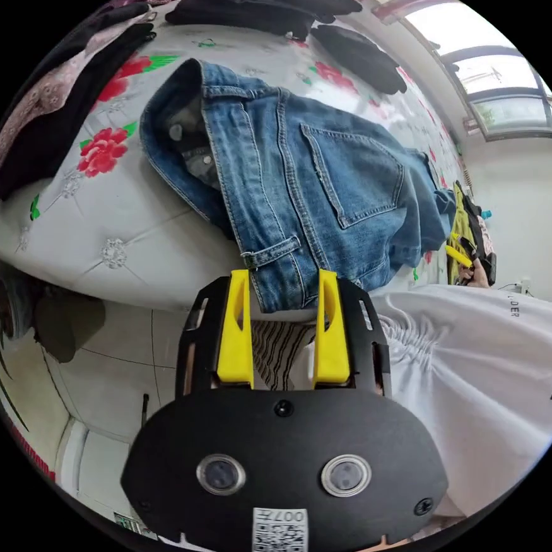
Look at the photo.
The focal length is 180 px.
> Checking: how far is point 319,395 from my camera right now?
2 in
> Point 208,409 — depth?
2 in
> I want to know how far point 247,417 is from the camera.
2 in
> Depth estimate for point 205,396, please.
2 in
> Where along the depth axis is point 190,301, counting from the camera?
8 in
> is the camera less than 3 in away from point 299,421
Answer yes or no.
Yes
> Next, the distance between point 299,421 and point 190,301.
7 in
